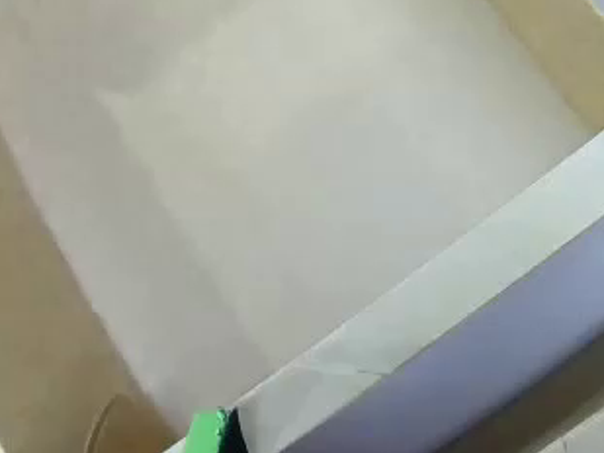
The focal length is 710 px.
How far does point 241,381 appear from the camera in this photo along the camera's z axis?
0.814ft

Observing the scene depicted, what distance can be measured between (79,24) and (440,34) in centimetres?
14.6

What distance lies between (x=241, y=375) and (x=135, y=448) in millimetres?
46

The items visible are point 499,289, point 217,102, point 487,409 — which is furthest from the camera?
point 217,102

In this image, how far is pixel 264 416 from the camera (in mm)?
157

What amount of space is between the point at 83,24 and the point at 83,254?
0.09 meters

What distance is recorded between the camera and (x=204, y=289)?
0.832 feet

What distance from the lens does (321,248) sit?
0.24m

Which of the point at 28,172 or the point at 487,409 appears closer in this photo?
the point at 487,409

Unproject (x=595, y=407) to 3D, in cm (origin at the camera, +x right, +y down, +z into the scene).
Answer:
(6.1, 3.9, 13.8)

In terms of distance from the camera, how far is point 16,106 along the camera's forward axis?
0.28 metres

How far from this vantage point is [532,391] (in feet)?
0.69

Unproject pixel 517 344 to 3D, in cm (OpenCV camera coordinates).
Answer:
(7.0, 3.9, 22.3)

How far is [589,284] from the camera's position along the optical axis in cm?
21.9

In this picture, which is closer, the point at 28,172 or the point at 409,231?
the point at 409,231

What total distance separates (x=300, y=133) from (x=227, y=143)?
2.7 cm

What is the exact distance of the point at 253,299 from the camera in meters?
0.25
